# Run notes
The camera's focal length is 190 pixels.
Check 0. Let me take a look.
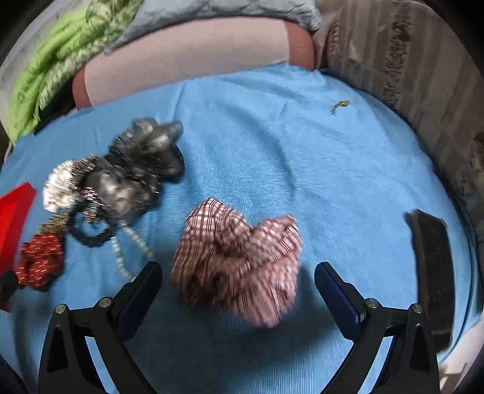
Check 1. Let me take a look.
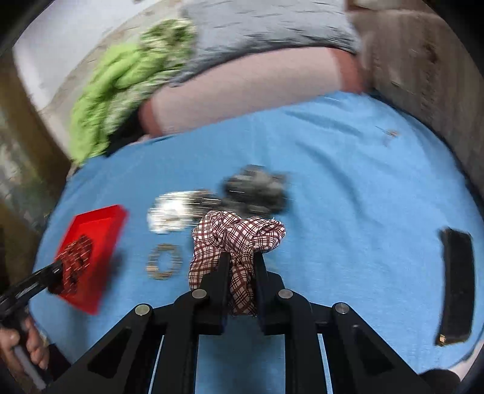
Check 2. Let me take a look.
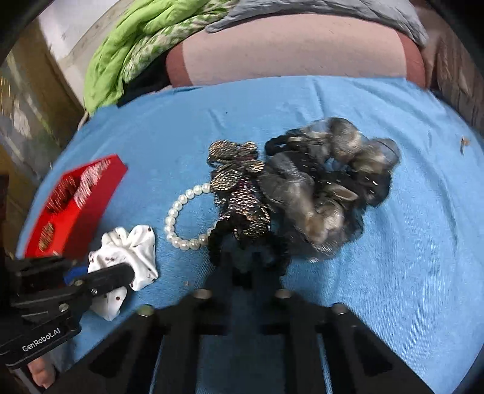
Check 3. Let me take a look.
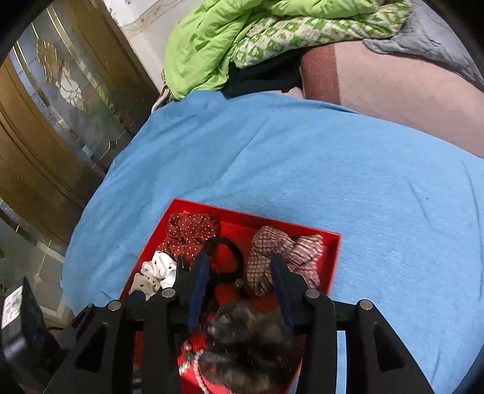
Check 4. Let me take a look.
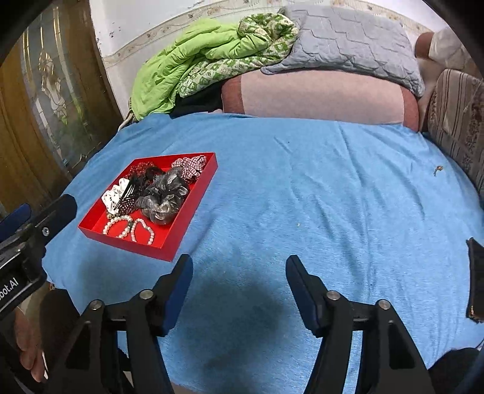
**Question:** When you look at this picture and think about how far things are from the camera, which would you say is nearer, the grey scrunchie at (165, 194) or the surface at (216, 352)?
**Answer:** surface at (216, 352)

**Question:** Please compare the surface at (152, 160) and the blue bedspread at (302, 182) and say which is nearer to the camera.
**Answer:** blue bedspread at (302, 182)

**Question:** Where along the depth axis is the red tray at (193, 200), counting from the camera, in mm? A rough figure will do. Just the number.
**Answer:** 296

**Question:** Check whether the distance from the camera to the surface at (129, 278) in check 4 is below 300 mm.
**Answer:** Yep

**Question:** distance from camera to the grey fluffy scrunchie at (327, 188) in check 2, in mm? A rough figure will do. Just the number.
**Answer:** 107

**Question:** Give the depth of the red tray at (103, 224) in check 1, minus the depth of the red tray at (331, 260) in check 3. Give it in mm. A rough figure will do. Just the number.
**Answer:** 190

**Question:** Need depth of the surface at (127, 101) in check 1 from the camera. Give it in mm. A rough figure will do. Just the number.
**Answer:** 509

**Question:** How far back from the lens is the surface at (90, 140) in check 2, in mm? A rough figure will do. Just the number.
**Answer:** 433

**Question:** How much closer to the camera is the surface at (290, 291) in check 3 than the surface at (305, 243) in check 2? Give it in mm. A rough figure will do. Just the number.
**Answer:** 23

